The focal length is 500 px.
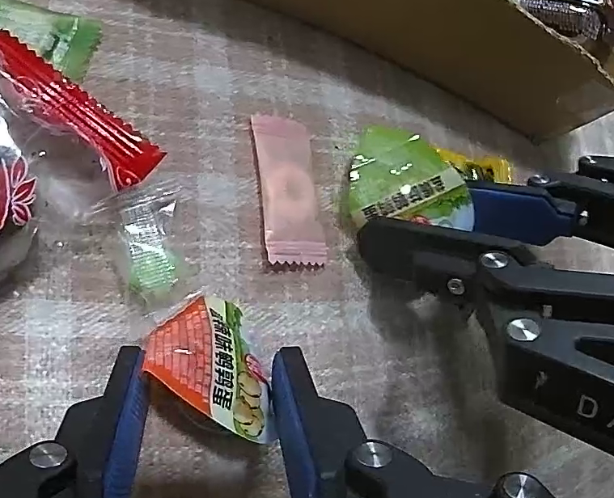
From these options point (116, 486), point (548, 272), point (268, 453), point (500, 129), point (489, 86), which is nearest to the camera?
point (116, 486)

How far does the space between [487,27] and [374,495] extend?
0.157 metres

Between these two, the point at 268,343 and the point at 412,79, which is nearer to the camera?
the point at 268,343

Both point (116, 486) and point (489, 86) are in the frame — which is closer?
point (116, 486)

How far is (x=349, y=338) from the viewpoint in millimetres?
157

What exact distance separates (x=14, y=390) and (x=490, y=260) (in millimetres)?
122

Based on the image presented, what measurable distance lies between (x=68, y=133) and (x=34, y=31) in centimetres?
4.3

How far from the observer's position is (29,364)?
0.108 m

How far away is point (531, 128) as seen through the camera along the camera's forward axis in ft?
0.748

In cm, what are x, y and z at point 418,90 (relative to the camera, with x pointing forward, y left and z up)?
(20.3, -5.0, 6.6)

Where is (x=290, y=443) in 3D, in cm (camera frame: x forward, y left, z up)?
(9.3, 0.2, -3.8)

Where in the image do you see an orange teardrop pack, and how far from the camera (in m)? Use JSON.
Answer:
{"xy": [213, 379], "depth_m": 0.106}

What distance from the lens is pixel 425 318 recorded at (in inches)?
6.90

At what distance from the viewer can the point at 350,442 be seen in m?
0.087

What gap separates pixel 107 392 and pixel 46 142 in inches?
2.73

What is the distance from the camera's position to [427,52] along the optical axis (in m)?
0.184

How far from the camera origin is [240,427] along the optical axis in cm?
10.6

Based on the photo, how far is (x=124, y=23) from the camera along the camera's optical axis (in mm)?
141
